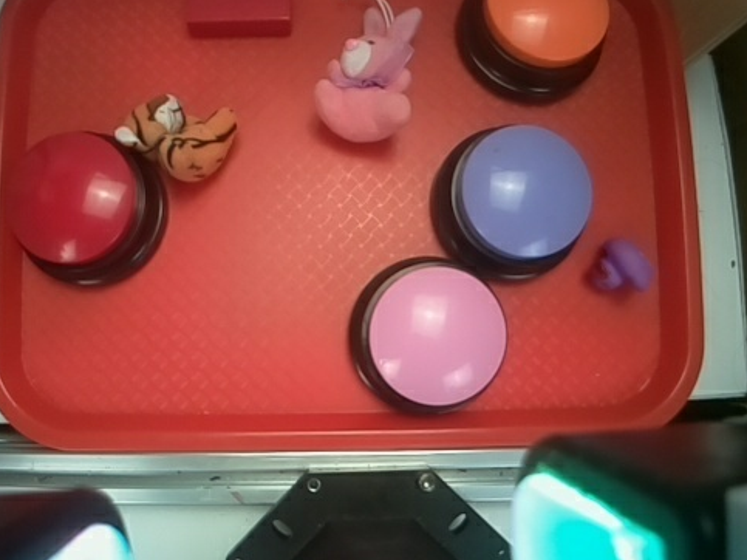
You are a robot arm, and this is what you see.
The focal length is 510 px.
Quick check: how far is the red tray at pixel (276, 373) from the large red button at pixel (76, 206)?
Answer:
About 14.0 cm
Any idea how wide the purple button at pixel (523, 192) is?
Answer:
About 7.5 cm
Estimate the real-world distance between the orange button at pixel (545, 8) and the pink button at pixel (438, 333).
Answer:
About 18.9 cm
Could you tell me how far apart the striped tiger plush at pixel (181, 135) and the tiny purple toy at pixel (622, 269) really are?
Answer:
About 25.4 cm
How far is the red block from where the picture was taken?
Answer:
About 29.4 cm
